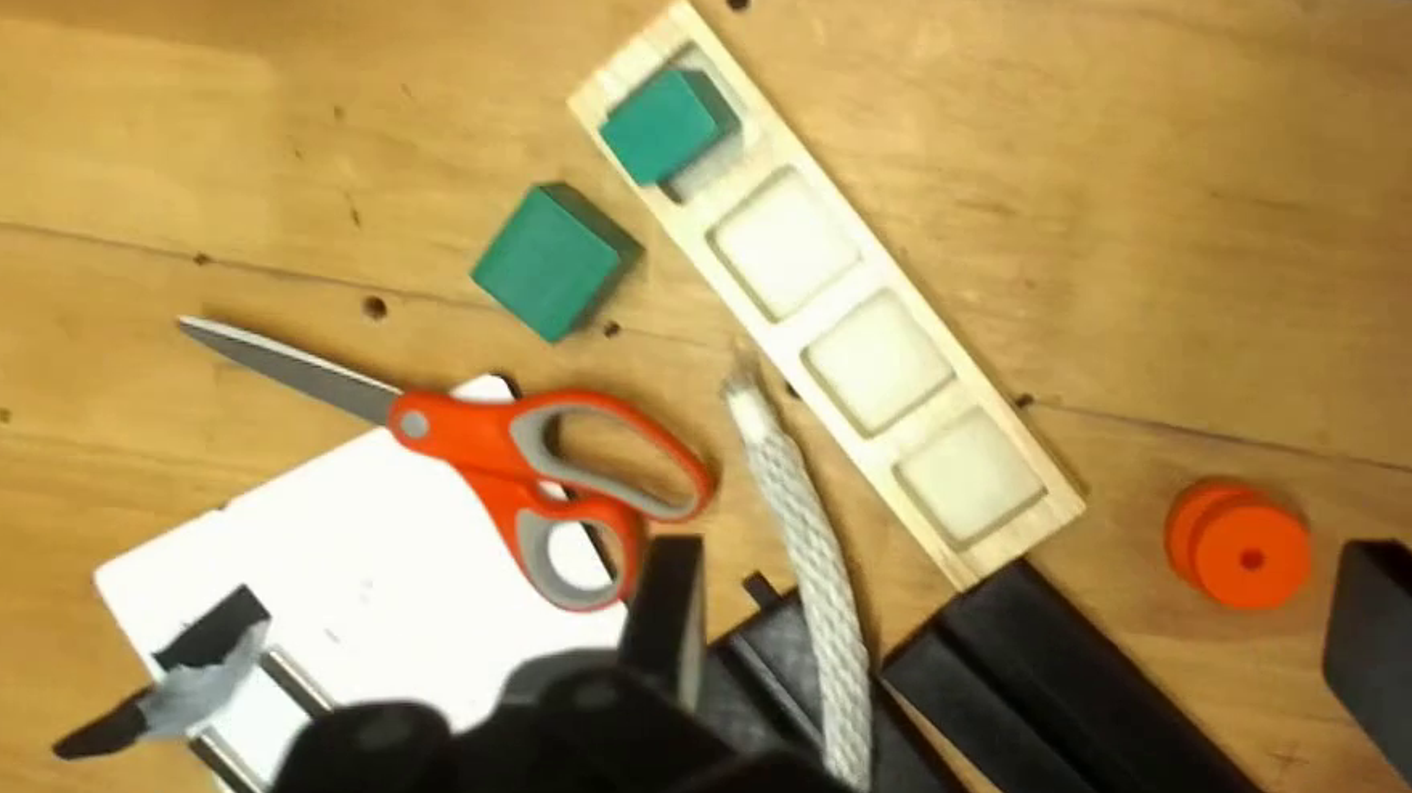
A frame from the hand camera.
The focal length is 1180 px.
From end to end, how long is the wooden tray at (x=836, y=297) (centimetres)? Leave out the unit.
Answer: 21.7
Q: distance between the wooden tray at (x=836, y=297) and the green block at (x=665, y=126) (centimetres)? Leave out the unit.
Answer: 7.9
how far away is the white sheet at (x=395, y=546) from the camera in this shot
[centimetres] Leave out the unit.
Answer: 45.6
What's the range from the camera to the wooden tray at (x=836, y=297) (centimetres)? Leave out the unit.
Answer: 39.7
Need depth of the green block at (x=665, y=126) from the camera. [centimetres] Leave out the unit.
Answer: 37.3
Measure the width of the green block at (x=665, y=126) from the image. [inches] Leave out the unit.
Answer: 1.5
